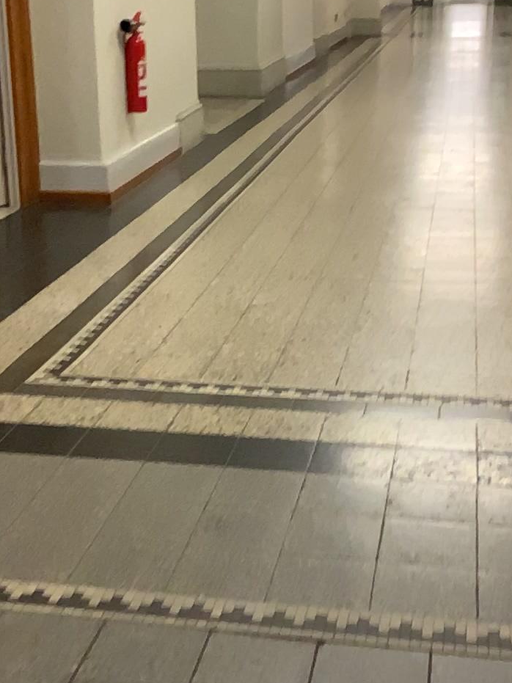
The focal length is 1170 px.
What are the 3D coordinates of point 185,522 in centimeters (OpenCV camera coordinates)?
(-15, 39, 254)

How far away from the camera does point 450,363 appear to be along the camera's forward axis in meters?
3.53

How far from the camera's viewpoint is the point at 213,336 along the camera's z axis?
3.77m

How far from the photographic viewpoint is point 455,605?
2.21 m

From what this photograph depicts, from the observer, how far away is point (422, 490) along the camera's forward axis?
2.70 metres

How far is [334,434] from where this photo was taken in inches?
119

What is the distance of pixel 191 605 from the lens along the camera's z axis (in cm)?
222

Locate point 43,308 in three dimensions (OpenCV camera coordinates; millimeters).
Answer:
(-741, -115, 4060)

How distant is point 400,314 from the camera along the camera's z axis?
3997 mm

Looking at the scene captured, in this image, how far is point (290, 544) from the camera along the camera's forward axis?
2.44m

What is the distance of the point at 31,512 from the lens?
8.56ft
